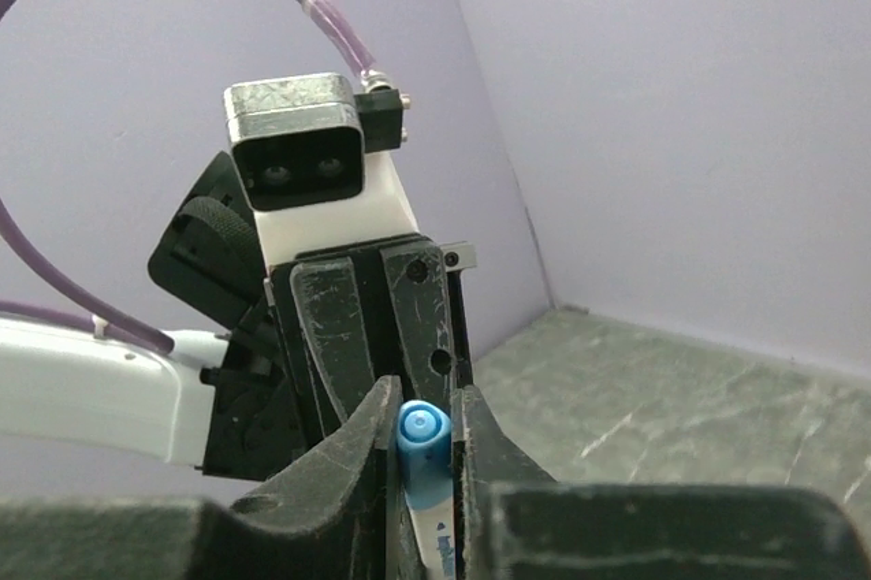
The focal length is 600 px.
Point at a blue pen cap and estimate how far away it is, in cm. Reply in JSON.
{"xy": [423, 423], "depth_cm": 11.8}
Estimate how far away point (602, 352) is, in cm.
75.8
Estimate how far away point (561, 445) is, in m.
0.633
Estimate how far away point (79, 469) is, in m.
0.643
